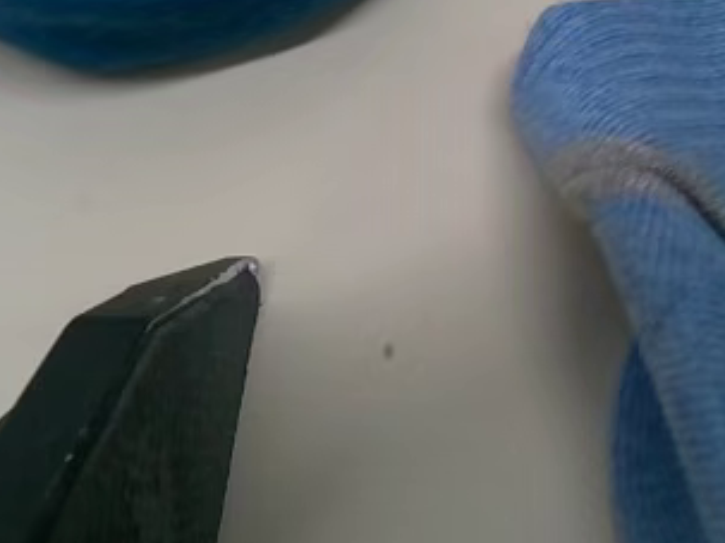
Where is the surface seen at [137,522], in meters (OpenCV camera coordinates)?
(-0.015, 0.017, 0.071)

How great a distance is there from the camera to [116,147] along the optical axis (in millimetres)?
119

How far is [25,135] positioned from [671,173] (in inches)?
3.01

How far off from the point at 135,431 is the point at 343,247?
47 mm

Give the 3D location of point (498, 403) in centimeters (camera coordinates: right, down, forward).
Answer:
(1.5, 1.4, 10.3)

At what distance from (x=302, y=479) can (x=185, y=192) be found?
0.038 metres

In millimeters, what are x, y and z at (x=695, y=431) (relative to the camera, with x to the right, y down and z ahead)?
(31, 15, 85)

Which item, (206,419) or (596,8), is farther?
(596,8)

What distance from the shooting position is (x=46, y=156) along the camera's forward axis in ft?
0.385

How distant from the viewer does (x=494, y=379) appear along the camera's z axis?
104mm

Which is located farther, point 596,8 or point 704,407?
point 596,8

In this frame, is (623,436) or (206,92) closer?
(623,436)

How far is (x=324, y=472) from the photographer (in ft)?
0.325

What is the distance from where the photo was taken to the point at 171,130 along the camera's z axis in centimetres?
12.0

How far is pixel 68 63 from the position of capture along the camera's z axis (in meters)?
0.117

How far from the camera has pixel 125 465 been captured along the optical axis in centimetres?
6.9

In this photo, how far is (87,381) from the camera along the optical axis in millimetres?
71

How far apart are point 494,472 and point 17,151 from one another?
6.7 centimetres

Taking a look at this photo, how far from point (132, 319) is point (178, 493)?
14 mm

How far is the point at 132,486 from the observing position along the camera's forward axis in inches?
2.75

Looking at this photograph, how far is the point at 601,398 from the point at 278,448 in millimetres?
35
